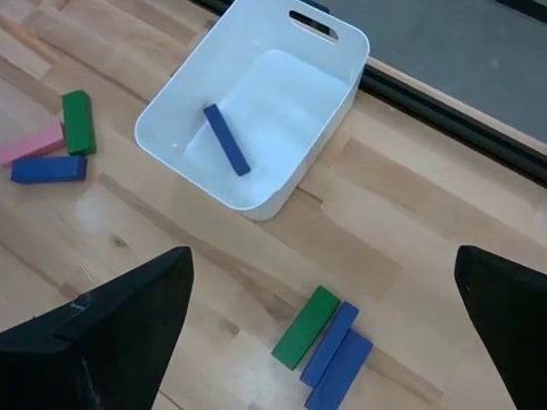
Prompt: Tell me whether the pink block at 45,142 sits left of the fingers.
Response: Yep

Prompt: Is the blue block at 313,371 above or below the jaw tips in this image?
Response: In the image, the blue block at 313,371 is below the jaw tips.

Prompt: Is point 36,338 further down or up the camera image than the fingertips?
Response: In the camera image, point 36,338 appears further down.

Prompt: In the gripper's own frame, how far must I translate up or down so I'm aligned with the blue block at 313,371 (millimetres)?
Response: Go 187mm down.

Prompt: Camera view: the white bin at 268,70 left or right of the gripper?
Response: Left!

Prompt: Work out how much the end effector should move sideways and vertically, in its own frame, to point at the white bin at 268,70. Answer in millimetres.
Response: It's 44mm left and 49mm up in the gripper's frame.

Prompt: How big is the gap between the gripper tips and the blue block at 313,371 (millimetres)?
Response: It's 236mm.

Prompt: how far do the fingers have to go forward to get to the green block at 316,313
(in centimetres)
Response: 17.8cm along the approach axis.

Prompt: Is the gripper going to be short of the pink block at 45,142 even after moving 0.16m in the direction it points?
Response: Yep

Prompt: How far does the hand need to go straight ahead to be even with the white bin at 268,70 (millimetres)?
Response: Around 342mm forward.

